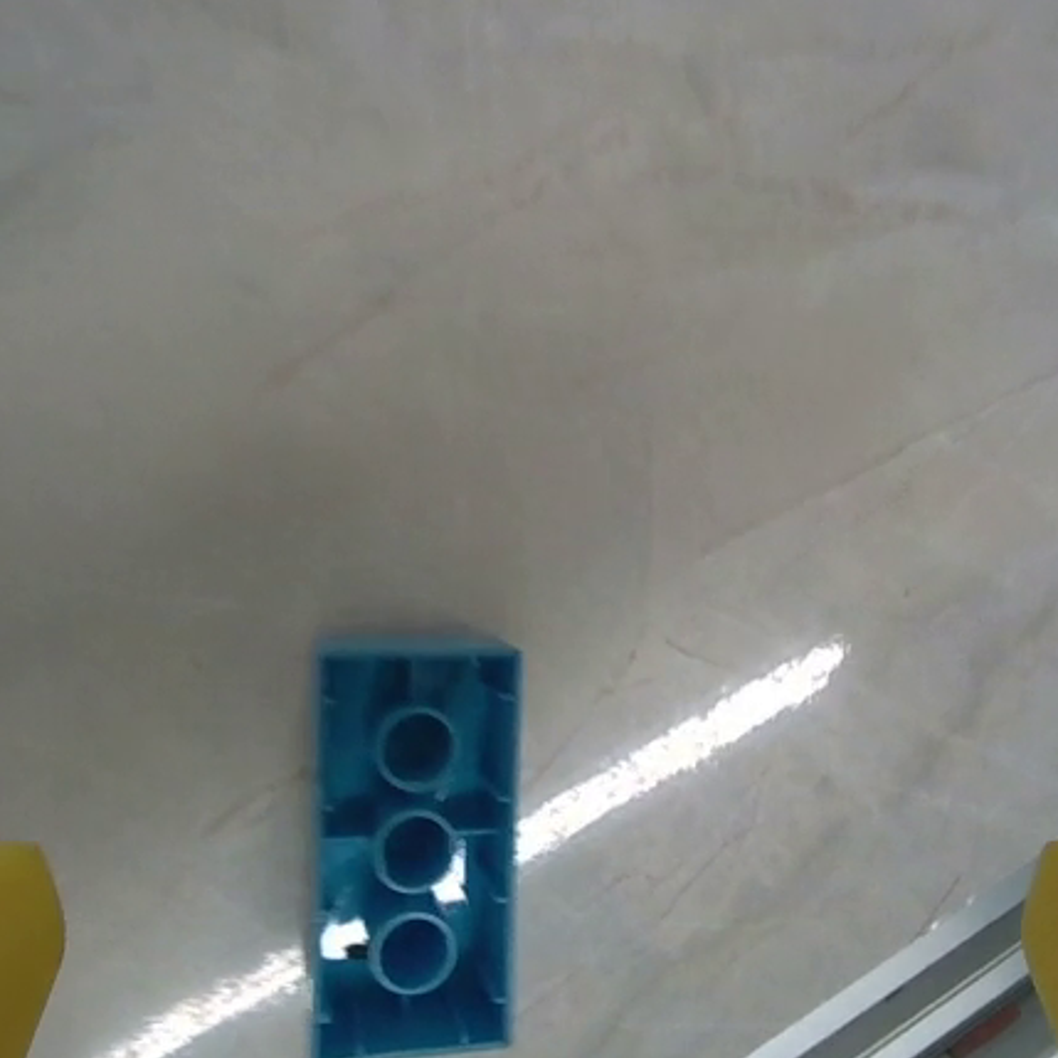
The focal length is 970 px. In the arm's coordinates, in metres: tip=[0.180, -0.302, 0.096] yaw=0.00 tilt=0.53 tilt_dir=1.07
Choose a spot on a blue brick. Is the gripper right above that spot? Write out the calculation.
Blue brick: pixel (418, 716)
Where the gripper would land: (435, 759)
Offset right in the picture ≈ -0.002 m
Offset up in the picture ≈ 0.007 m
Picture right, in the arm's axes = (cos(yaw), sin(yaw)) = (cos(0.00), sin(0.00)) = (1.000, 0.000)
Picture up, in the arm's axes = (-sin(yaw), cos(yaw)) = (0.000, 1.000)
Move = offset right × picture right + offset up × picture up = -0.002 × (1.000, 0.000) + 0.007 × (0.000, 1.000) = (-0.002, 0.007) m
New position = tip + move = (0.180, -0.302) + (-0.002, 0.007) = (0.178, -0.295) m
Length of the move = √((-0.002)² + 0.007²) = 0.007 m
Lined up (within 0.02 m)? 0.007 < 0.02, so yes
